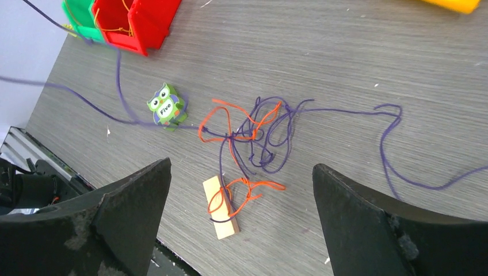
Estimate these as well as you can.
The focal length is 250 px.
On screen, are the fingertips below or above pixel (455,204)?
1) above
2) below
1)
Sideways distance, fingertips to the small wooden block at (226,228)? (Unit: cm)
left: 2.0 centimeters
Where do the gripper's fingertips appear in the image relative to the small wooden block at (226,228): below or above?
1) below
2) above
2)
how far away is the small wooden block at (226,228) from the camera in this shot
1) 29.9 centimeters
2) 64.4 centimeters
1)
